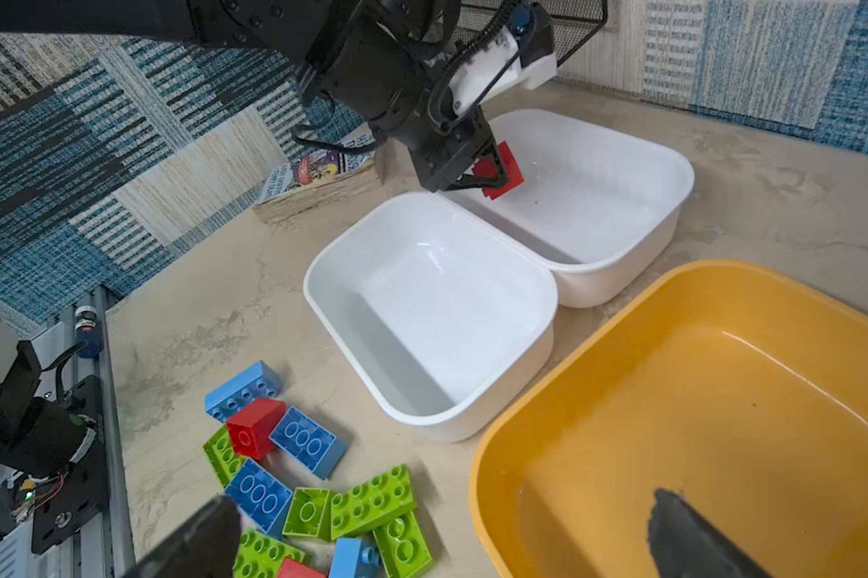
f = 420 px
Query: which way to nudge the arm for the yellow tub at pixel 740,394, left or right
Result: right
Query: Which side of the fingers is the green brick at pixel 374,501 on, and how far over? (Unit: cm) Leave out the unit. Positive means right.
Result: -4.8
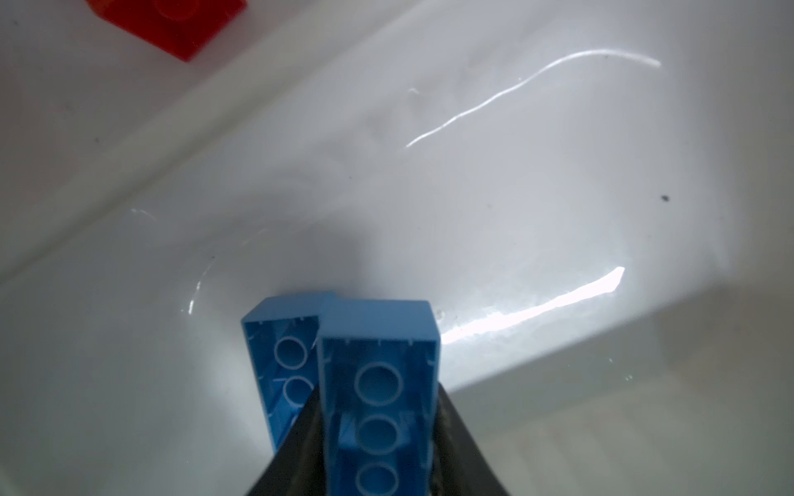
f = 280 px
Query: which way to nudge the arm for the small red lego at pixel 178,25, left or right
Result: left
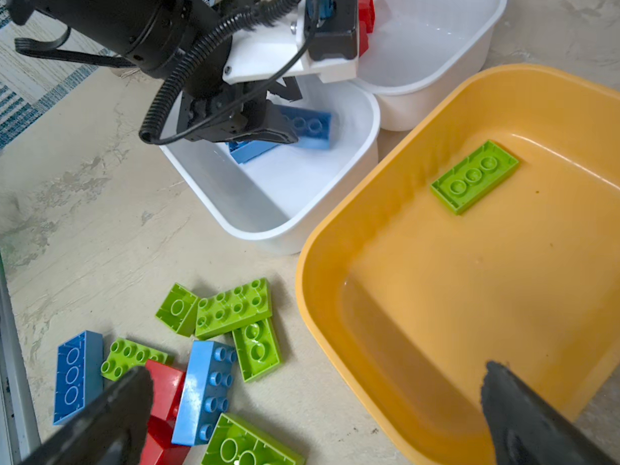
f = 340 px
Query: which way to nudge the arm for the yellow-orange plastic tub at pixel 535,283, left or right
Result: right
